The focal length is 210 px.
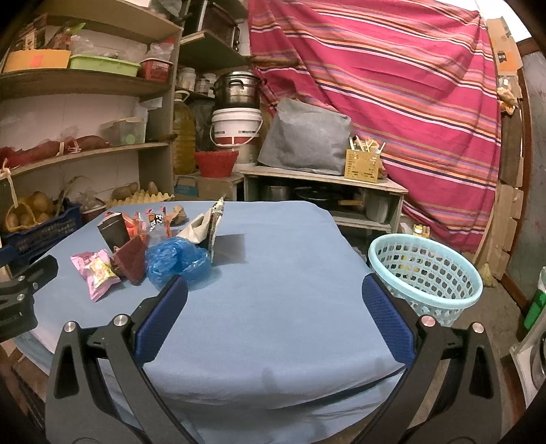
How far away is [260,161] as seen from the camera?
3.925ft

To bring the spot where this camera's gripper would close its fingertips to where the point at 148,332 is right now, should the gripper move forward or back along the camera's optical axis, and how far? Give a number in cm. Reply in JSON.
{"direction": "back", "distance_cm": 6.8}

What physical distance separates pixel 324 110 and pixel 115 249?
1.00m

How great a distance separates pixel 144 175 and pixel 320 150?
37.31 inches

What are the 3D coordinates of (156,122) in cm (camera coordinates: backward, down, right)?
(-88.1, -48.6, -59.2)

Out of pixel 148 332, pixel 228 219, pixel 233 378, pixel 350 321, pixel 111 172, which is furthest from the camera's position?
pixel 111 172

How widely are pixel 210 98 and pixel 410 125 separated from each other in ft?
4.24

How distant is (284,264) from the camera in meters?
0.35

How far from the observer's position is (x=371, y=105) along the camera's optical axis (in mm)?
1018

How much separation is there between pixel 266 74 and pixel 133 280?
1.43m

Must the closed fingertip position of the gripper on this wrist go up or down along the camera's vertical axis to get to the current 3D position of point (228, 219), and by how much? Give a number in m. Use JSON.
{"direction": "up", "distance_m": 0.032}

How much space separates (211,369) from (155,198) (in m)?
0.94

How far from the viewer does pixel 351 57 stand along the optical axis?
0.96 m

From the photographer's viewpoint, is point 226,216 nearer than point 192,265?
No

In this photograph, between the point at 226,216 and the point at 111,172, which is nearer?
the point at 226,216

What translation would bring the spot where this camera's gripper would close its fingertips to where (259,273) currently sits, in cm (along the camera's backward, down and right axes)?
(-19.5, 5.1, -2.2)

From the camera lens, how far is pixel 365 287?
100 mm

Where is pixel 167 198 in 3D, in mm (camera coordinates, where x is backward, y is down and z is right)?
(-941, -94, -516)

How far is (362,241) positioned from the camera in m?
1.18

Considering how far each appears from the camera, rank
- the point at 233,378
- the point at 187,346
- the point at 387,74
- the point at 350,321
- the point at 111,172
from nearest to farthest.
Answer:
the point at 233,378 → the point at 187,346 → the point at 350,321 → the point at 111,172 → the point at 387,74

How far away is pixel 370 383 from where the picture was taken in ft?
0.55

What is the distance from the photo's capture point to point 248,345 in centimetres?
19.5

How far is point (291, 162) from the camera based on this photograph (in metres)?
1.06

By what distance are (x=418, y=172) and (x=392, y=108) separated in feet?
1.38

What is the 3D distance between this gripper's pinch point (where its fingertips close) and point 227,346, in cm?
12.7

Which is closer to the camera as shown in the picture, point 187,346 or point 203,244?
point 187,346

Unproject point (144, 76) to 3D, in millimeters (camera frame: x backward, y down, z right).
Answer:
(-650, -625, -566)
